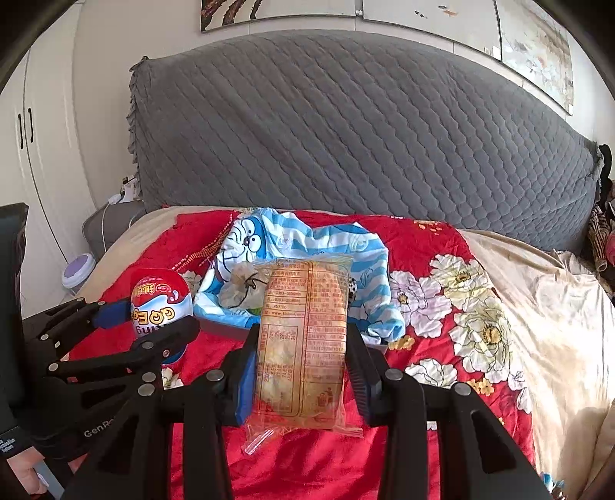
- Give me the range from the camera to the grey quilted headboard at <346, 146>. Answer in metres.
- 0.593 metres, roughly.
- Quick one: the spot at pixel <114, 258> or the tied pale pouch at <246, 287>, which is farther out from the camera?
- The spot at pixel <114, 258> is deeper.
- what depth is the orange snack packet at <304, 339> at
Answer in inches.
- That's 3.8 inches.
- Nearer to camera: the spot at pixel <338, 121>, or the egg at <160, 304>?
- The egg at <160, 304> is closest.
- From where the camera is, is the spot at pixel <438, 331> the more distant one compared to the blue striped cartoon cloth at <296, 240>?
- no
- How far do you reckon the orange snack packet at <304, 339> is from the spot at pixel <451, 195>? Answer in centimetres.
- That's roughly 73.8 centimetres.
